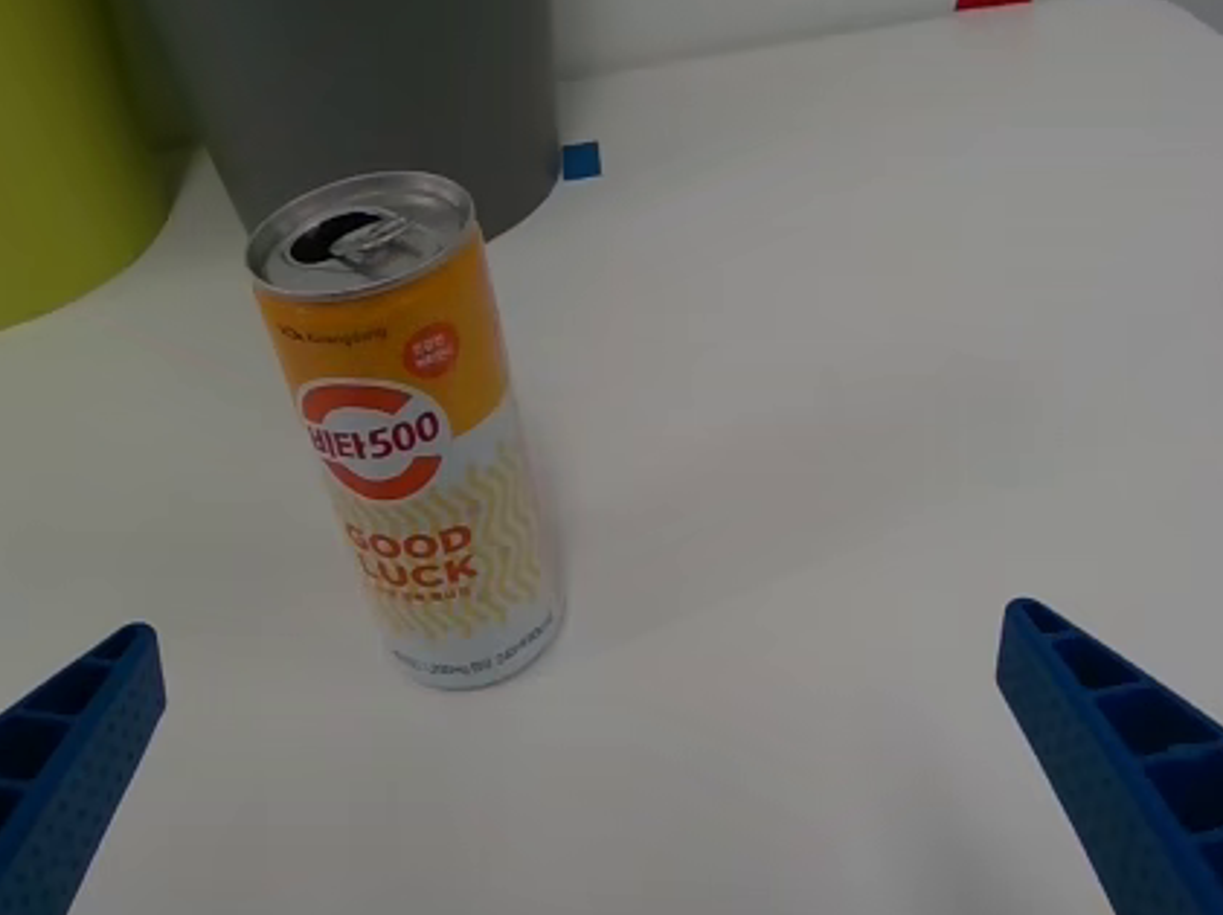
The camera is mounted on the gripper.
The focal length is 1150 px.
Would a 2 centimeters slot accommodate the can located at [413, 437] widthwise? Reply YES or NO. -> NO.
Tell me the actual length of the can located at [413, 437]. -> Maybe 13.9 centimeters.
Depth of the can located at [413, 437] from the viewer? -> I'd say 25.6 centimeters.
